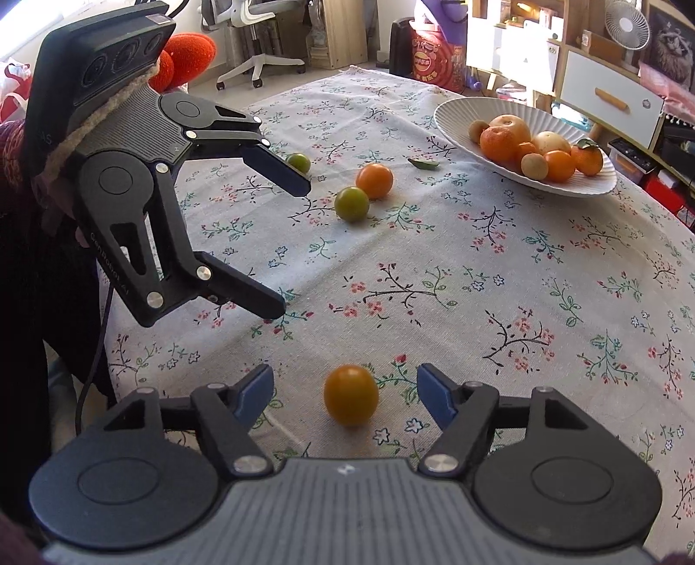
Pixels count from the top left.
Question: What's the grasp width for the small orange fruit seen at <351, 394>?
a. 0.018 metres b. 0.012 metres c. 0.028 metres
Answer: c.

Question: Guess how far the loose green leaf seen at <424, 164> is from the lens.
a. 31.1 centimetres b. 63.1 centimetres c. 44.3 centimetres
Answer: a.

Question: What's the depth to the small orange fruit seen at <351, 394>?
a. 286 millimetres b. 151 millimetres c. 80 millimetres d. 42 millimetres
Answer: b.

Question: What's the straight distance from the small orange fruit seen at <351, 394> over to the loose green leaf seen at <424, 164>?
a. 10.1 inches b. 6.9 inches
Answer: a.

